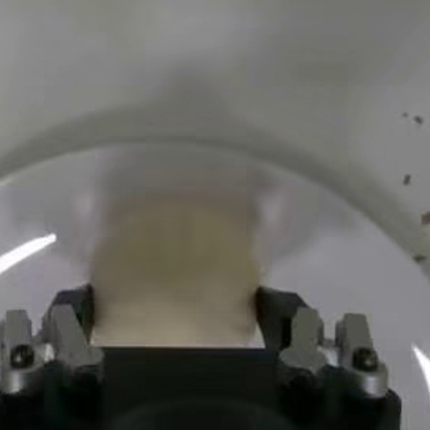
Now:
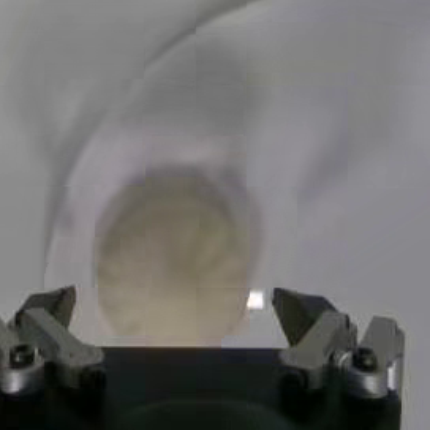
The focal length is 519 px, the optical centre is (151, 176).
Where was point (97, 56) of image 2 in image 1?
out of view
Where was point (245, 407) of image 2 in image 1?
on the gripper
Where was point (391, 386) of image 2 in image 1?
on the gripper
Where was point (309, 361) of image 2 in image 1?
on the gripper
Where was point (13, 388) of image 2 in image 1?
on the gripper
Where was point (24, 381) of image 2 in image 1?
on the gripper
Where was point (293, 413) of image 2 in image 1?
on the gripper
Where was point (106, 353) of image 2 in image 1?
on the gripper
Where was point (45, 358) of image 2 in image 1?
on the gripper
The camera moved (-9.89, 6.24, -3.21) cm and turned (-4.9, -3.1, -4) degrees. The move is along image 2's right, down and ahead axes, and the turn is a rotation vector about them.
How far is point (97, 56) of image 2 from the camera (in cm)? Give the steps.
Same point in image 1: out of view, so can't triangulate
Estimated depth: about 29.4 cm
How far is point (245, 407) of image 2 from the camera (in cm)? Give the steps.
Same point in image 1: it moves with the camera, so can't triangulate
Estimated depth: about 13.8 cm
